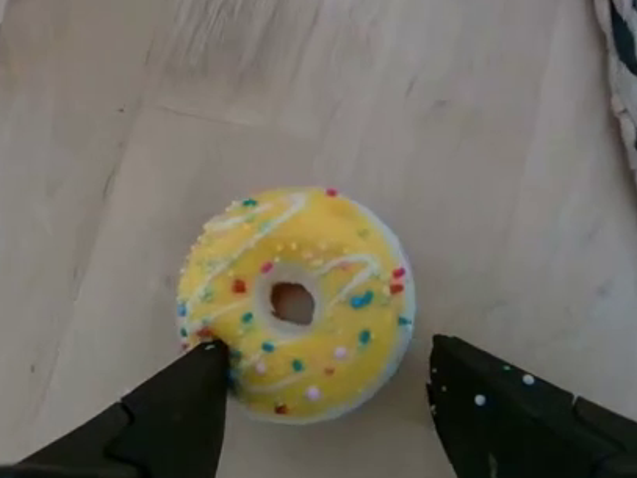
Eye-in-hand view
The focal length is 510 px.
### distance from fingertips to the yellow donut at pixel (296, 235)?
27 mm

